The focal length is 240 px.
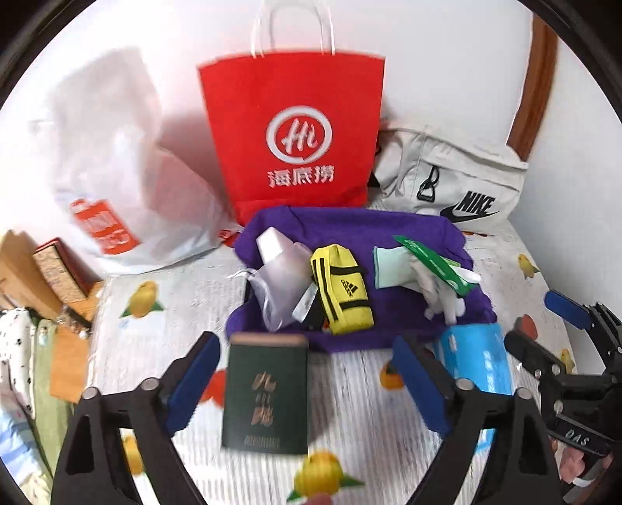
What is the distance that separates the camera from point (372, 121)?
0.888 feet

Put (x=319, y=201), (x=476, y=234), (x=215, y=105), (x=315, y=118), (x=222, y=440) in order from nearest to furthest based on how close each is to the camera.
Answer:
1. (x=222, y=440)
2. (x=215, y=105)
3. (x=315, y=118)
4. (x=319, y=201)
5. (x=476, y=234)

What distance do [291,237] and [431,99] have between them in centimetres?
40.3

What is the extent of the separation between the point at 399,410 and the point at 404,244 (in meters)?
0.210

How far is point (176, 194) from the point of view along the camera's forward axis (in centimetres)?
26.1

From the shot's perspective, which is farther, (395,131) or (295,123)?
(395,131)

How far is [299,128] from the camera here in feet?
0.876

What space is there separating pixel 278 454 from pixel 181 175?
33.4cm

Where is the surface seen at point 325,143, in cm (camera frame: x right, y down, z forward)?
(2.5, -17.2, 29.0)

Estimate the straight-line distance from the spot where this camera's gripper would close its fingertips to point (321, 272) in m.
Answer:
0.148

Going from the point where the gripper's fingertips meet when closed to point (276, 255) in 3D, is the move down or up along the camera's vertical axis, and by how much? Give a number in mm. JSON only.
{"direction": "up", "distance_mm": 51}

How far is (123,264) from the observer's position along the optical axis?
30.2 centimetres

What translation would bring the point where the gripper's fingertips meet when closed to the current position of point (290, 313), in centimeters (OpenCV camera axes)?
(-1.9, 1.6, 14.6)

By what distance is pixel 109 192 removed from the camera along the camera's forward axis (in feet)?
0.607

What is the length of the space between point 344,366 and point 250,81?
35.3cm

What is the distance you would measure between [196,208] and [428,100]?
0.474 meters

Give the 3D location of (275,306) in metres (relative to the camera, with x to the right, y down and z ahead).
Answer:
(-0.034, 0.039, 0.251)

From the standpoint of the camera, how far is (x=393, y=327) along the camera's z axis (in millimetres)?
289

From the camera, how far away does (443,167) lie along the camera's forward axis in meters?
0.307

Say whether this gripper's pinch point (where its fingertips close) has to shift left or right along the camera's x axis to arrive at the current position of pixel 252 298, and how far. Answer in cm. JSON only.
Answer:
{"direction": "left", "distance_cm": 6.7}

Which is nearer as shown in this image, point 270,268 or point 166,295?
point 270,268

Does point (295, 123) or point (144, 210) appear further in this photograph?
point (295, 123)

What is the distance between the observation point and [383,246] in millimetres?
366

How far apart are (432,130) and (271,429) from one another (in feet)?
1.373

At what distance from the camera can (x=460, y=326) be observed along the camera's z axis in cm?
23.3

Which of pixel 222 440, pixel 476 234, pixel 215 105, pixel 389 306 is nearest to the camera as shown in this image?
pixel 222 440

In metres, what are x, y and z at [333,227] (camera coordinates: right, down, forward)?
(0.042, -0.068, 0.378)
